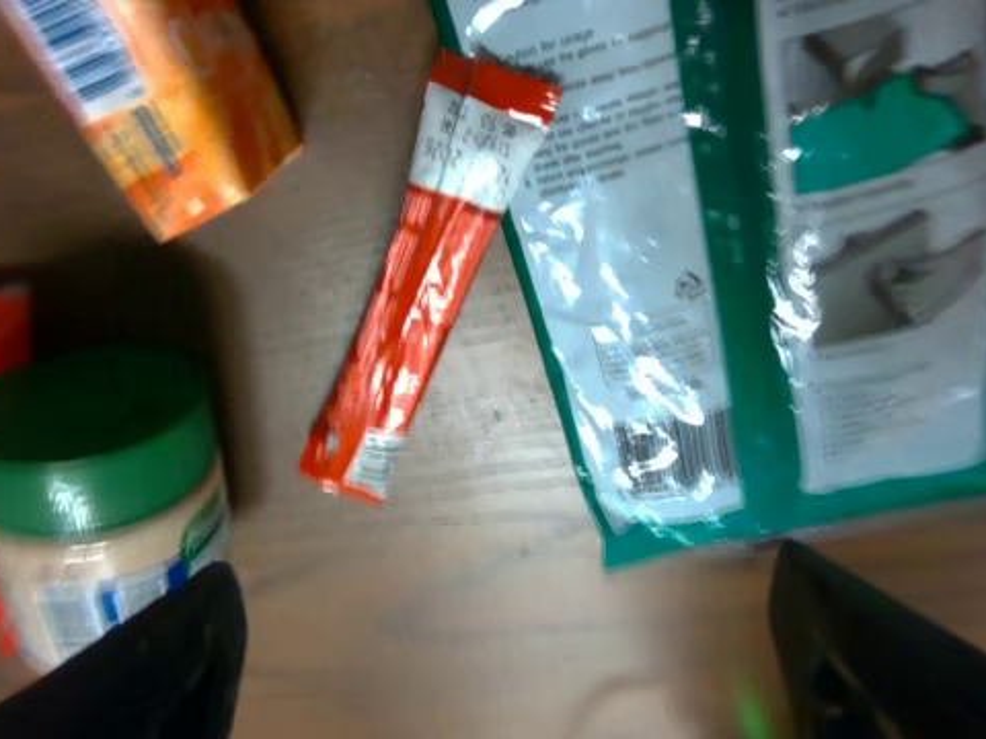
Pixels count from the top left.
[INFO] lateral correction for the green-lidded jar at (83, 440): Left 10.6 cm
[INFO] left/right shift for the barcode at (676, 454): Right 6.0 cm
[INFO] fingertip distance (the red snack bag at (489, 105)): 12.3 cm
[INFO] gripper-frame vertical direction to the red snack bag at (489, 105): Up
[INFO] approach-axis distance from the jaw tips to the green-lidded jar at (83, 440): 7.6 cm
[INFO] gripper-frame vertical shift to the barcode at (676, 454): Down 4.6 cm
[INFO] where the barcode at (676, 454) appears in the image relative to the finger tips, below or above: Above
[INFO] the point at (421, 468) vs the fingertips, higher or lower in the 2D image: Higher
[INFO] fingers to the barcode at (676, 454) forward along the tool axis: 11.6 cm
